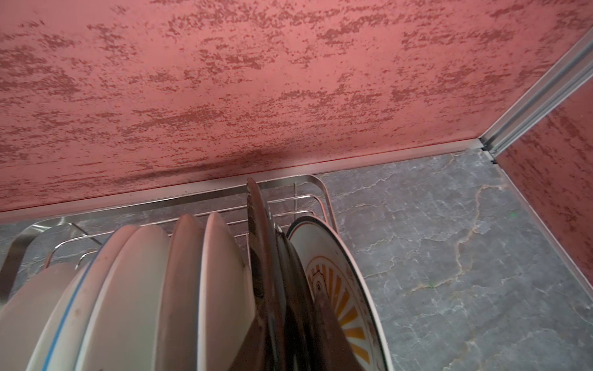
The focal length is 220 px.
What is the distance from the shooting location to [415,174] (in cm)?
37.7

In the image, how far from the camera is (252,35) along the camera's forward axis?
0.202m

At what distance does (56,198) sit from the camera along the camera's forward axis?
348 mm

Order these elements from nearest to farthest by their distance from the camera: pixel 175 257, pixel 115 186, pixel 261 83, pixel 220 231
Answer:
pixel 175 257
pixel 220 231
pixel 261 83
pixel 115 186

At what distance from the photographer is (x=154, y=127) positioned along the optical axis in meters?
0.266

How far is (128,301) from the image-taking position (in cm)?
10.7

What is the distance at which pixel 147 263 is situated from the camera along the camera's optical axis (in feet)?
0.436

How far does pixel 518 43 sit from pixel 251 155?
378 millimetres

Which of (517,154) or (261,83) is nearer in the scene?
(261,83)

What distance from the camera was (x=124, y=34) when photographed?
18.1cm

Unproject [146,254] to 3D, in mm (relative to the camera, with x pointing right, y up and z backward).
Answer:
(-95, -41, -136)

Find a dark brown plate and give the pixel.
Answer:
(253, 208)

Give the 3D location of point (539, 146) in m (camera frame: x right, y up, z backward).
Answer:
(0.418, 0.062, -0.385)

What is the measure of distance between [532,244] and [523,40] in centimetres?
25.8

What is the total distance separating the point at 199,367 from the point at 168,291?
0.033 meters

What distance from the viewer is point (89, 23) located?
0.169 metres

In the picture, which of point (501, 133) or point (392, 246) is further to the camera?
point (501, 133)

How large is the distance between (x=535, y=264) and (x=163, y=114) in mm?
523
